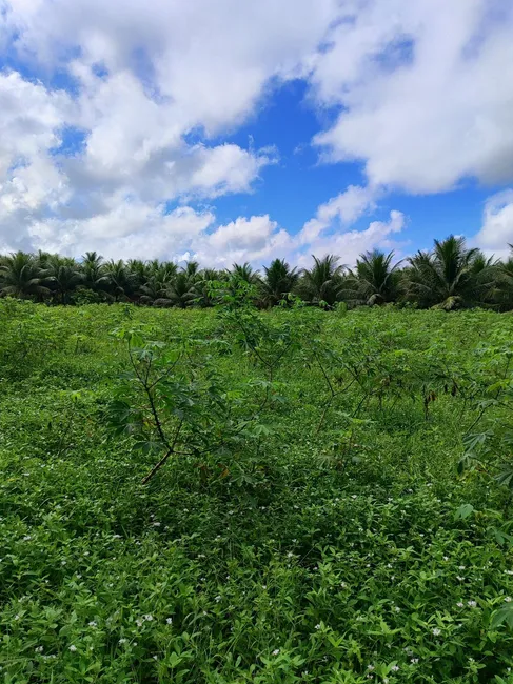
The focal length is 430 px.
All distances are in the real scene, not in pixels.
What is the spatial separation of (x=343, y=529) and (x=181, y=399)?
1.27 m

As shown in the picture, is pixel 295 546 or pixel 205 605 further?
pixel 295 546

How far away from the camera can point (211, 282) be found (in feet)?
17.5

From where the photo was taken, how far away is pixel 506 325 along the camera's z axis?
8307mm

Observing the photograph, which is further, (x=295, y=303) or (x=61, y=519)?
(x=295, y=303)

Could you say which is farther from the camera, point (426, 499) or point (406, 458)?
point (406, 458)

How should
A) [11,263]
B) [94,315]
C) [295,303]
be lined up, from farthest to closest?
[11,263] > [94,315] > [295,303]

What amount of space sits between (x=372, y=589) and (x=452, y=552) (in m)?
0.54

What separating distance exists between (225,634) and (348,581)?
647 mm

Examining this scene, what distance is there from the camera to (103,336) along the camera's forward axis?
31.5 feet

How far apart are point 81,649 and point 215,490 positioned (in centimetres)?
150

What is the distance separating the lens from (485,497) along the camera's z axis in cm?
306

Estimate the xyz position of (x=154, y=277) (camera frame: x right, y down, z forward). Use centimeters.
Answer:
(-691, -438, 2933)

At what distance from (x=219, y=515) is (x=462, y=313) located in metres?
13.8

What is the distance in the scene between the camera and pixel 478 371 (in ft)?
13.7

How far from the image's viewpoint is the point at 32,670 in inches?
66.1

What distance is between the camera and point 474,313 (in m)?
14.4

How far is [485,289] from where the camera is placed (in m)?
19.7

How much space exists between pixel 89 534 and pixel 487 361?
3.46 meters

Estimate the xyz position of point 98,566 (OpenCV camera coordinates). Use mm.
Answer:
(-842, 1199, 2308)

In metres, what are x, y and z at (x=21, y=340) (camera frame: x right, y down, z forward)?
(-3.58, -0.02, 6.60)

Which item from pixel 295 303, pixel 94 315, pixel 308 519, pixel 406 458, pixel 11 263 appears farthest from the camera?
pixel 11 263

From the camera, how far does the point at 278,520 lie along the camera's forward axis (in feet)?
9.14
